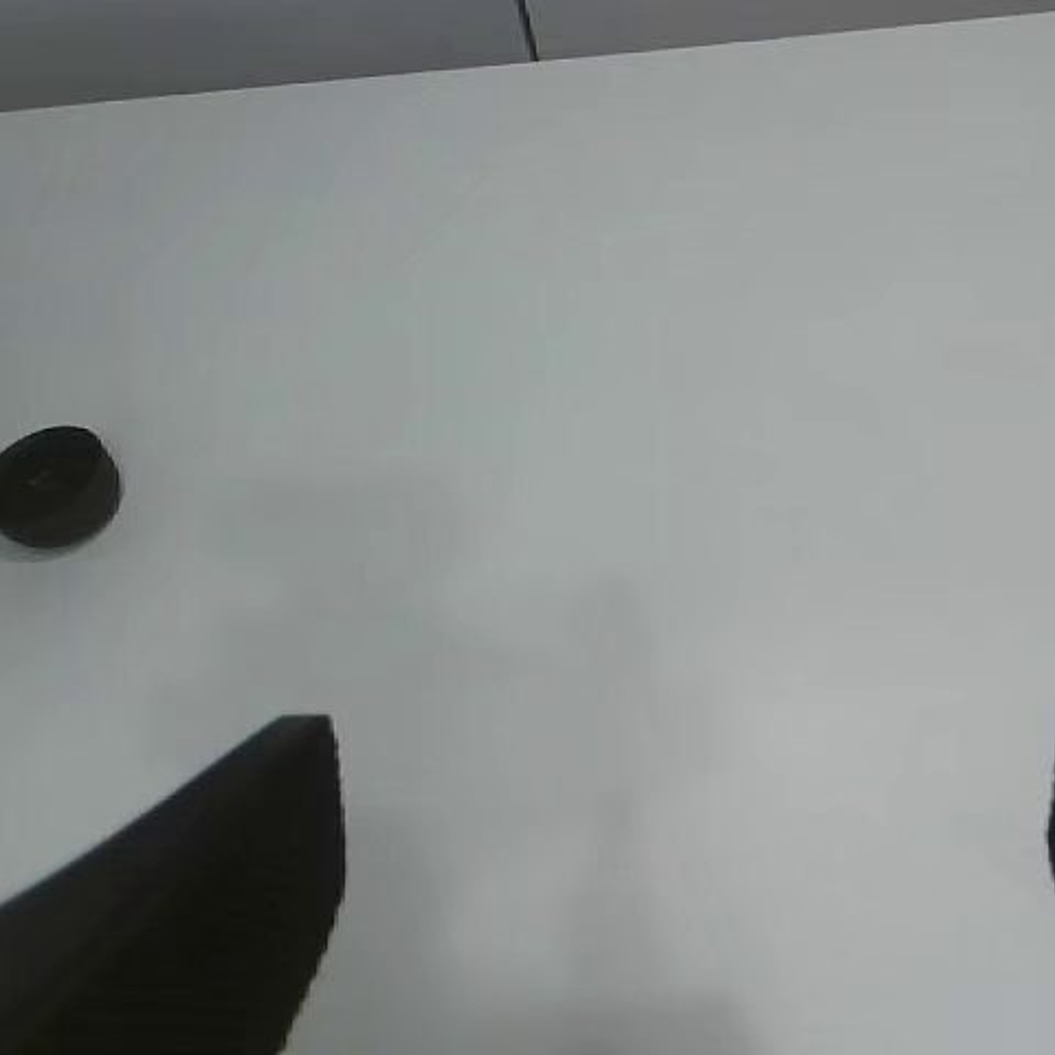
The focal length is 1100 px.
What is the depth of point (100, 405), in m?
0.467
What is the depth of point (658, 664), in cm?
38.4
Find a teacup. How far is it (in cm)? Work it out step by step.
Position in the image: (49, 489)
Edges: (21, 438), (75, 546)
Span in pixels = sqrt((75 - 21)**2 + (546 - 438)**2) = 121 px
Physical span ~ 5.0 cm
Distance from the camera = focal length * physical span / span in pixels = 1100 * 5.0 / 121 = 45.5 cm
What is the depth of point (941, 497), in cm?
41.6
